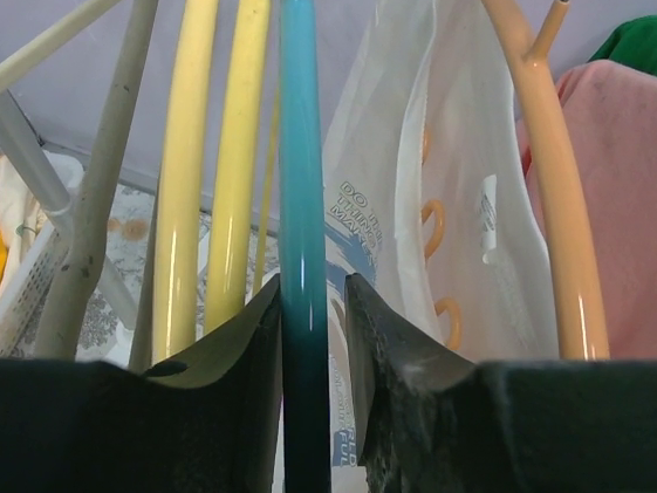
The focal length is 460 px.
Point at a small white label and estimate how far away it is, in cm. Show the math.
Pixel: (486, 207)
Endpoints: (487, 177), (487, 262)
Apparent size = 262 - 177 = 85 px
True size: about 3.1 cm
Depth = focal length * true size / apparent size = 460 * 3.1 / 85 = 16.8 cm
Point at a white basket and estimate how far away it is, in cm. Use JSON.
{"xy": [24, 295], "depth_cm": 52.1}
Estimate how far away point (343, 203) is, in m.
0.353
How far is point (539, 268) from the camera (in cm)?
13.4
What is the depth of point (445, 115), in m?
0.207
